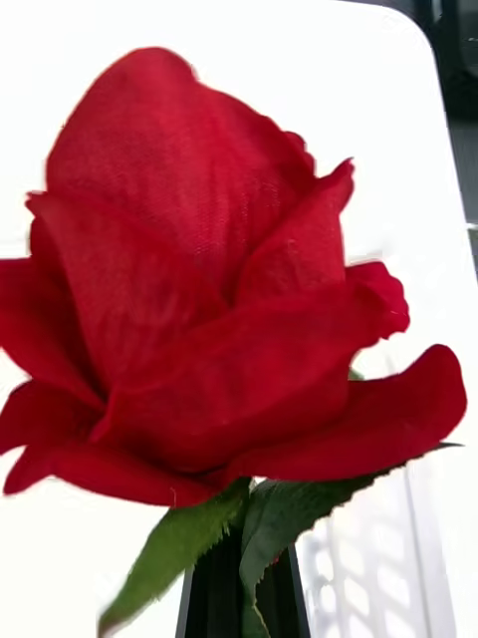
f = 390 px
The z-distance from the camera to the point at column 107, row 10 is 11.5 inches.
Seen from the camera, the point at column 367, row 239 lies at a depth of 12.9 inches.
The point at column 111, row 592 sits 9.4 inches from the camera.
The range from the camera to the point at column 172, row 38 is 12.0 inches.
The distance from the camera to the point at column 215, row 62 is 12.3 inches.
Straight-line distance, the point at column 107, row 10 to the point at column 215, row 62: 3.5 inches.
